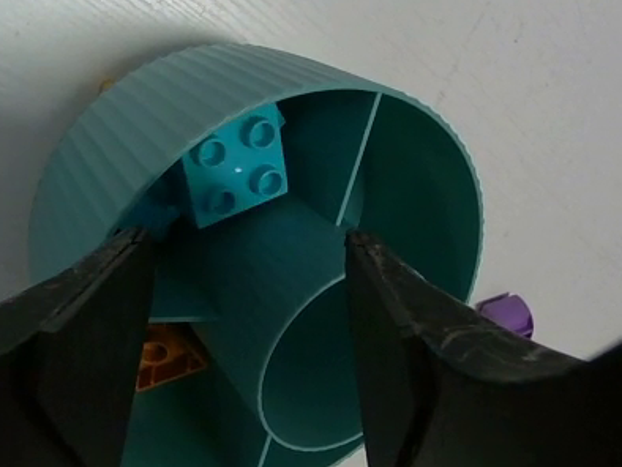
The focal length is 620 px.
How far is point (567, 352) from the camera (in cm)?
48.8
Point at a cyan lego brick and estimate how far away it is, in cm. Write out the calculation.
Location: (234, 171)
Edge pixels: (178, 190), (281, 146)
Span in the image = √((281 - 178)² + (190 - 146)²) = 112 px
Actual span ≈ 3.3 cm
Depth = focal length × actual span / span in the image = 620 × 3.3 / 112 = 18.3 cm
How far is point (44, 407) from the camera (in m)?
0.080
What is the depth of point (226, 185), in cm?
18.0
